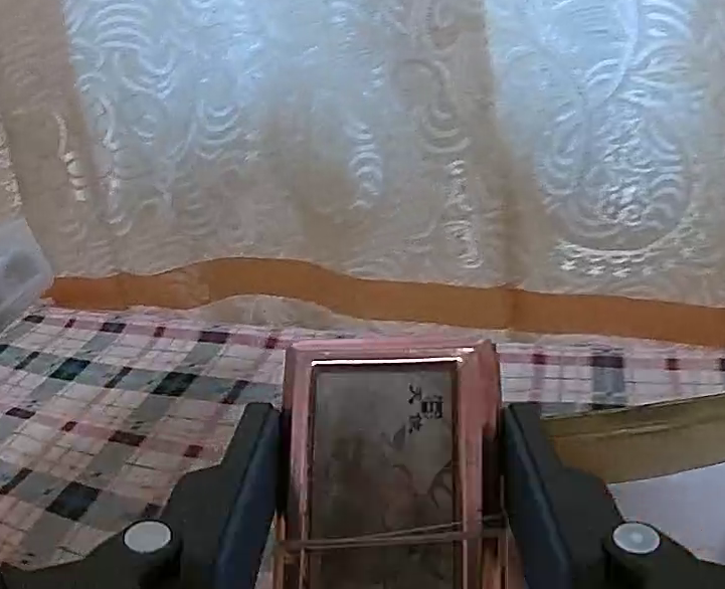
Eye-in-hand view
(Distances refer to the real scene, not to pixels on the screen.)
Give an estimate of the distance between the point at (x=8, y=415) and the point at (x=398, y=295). 0.264 m.
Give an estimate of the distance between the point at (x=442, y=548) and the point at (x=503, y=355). 0.279 m.
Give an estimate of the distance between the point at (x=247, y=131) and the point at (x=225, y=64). 0.047 m.
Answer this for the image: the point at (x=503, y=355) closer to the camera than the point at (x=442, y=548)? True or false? False.
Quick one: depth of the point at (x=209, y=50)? 0.374 m.
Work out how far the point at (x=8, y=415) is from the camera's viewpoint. 0.335 m.
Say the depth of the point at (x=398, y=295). 0.400 m.
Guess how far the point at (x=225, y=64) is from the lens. 0.381 m.
